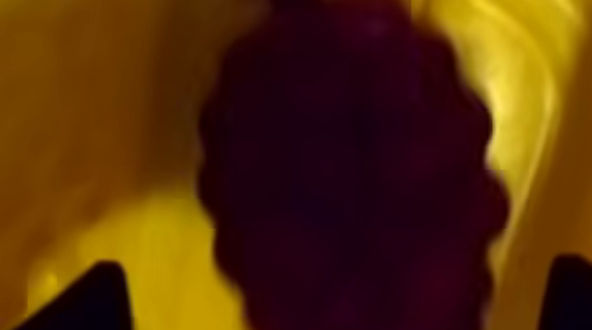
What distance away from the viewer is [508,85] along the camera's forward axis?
189mm

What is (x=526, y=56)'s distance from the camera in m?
0.18

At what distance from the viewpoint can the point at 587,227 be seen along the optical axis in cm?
19.2

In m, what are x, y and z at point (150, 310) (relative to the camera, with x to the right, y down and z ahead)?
(-0.047, 0.047, 0.224)

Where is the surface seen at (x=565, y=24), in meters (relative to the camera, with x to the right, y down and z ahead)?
(0.070, -0.036, 0.175)

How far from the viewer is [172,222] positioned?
21.5 centimetres

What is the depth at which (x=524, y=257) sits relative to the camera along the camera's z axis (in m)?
0.21

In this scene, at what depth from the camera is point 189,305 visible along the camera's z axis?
0.734 ft

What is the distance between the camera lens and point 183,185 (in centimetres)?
21.1

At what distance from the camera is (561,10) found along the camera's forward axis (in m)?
0.17

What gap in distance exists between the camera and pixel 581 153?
0.19 metres

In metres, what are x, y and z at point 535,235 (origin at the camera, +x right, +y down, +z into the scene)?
(0.071, 0.022, 0.203)
